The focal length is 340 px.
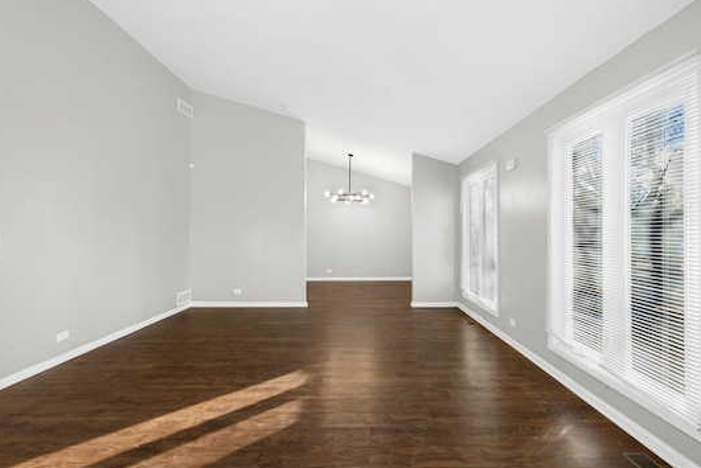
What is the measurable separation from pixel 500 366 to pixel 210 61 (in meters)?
5.32

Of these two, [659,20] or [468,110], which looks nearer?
[659,20]

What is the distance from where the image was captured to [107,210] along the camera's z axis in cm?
408

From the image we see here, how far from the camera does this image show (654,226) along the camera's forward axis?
6.86 ft

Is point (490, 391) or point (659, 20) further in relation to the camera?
point (490, 391)

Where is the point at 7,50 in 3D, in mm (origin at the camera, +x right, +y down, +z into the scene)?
(-2917, -1561, 2862)

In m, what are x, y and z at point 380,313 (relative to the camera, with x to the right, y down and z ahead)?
(0.51, 1.35, 5.69)

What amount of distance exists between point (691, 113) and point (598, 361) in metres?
1.83

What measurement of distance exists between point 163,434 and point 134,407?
53 centimetres

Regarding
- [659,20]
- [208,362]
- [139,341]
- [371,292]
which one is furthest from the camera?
[371,292]

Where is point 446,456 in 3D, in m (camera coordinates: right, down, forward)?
(0.57, 1.31, 1.99)

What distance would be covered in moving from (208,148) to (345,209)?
4.63 m

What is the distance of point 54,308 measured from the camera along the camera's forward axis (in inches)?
132

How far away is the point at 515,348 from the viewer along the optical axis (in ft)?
12.6

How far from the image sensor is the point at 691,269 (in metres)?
1.80

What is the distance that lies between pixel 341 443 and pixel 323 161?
8.71 meters

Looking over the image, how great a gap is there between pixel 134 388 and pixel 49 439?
2.42 ft

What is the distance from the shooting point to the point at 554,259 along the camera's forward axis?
312cm

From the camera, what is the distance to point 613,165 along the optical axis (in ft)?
8.03

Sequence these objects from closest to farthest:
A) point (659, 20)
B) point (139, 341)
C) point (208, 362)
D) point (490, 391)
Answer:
point (659, 20) → point (490, 391) → point (208, 362) → point (139, 341)

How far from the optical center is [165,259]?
17.5 ft

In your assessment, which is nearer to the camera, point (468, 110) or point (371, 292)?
point (468, 110)

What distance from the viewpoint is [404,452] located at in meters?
2.02
